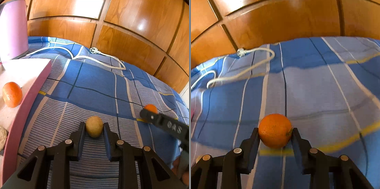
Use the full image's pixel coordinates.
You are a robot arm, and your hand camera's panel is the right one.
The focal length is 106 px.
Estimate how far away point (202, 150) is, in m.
0.147
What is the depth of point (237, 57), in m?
0.333
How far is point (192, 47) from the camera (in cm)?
30.5
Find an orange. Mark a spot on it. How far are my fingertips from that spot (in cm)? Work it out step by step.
Where the fingertips would meet: at (275, 131), depth: about 12.9 cm
Orange: at (275, 130), depth: about 10.3 cm
Forward = object depth - fingertip depth = 10.3 - 12.9 = -2.6 cm
Right of the fingertips: about -0.1 cm
Down from the fingertips: about -0.8 cm
Straight-line distance = sqrt(forward^2 + right^2 + down^2) = sqrt((-2.6)^2 + (-0.1)^2 + (-0.8)^2) = 2.7 cm
